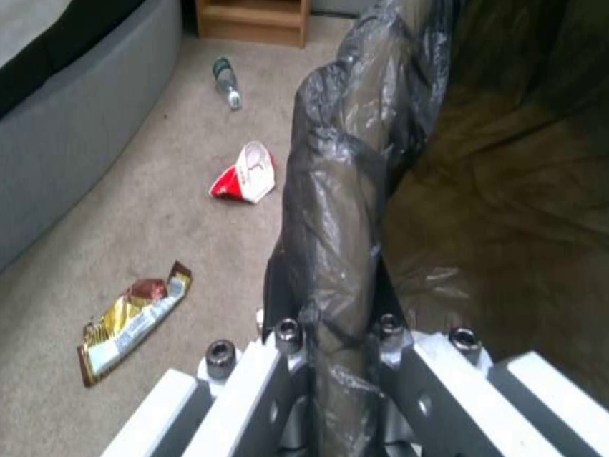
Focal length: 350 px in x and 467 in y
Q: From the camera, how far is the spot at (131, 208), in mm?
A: Approx. 691 millimeters
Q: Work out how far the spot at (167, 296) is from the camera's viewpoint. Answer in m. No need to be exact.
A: Approx. 0.55 meters
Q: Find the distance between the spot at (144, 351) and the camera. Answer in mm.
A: Approx. 515 millimeters
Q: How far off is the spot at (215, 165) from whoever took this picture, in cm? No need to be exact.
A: Approx. 79 centimeters
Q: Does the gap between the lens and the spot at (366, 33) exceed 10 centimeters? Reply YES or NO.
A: YES
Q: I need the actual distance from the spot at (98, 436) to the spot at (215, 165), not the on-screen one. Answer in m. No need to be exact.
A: Approx. 0.48 meters
